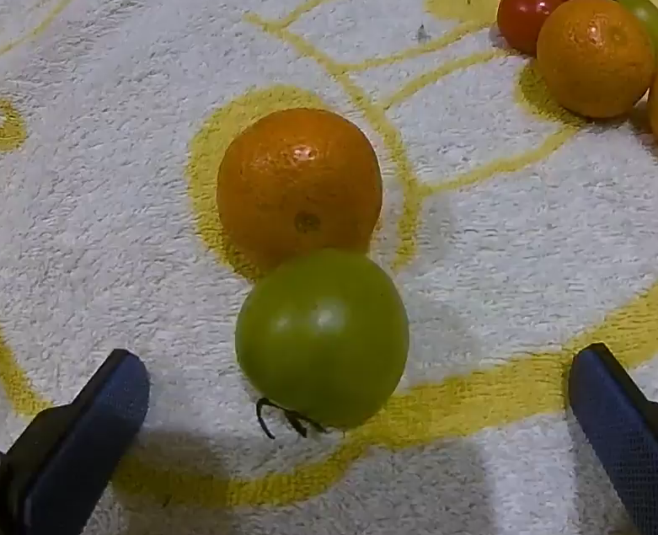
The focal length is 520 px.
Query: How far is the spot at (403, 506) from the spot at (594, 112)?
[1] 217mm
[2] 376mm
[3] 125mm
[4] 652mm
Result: [3]
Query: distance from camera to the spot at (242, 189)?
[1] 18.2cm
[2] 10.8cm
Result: [2]
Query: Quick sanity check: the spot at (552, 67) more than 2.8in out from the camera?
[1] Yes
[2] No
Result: [1]
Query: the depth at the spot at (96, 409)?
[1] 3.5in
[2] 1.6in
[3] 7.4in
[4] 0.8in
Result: [1]
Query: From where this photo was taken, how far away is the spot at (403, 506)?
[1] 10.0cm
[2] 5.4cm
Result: [1]
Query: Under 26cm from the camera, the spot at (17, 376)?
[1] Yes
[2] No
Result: [1]
